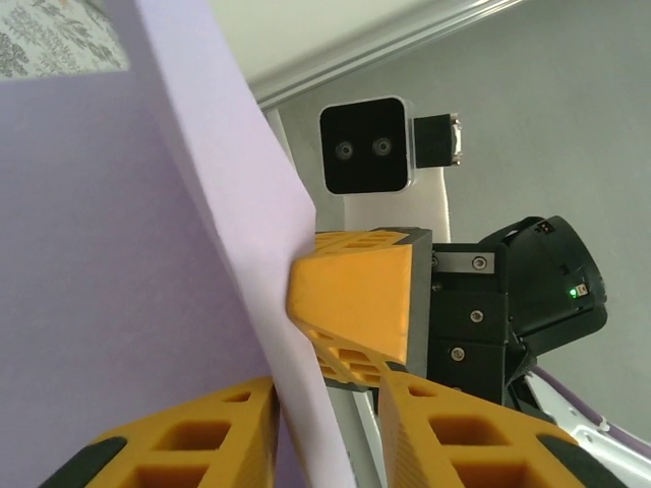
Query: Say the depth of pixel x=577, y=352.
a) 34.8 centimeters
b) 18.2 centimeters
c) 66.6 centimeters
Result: c) 66.6 centimeters
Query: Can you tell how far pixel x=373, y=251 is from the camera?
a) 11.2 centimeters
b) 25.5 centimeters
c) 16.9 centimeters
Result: a) 11.2 centimeters
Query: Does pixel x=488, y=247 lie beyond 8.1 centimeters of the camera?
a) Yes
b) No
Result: a) Yes
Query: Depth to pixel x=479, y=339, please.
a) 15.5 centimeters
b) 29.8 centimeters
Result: a) 15.5 centimeters
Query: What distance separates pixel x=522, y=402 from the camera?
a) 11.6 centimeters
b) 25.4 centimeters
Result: b) 25.4 centimeters
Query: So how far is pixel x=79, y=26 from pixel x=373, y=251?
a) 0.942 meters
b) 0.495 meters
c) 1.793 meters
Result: b) 0.495 meters
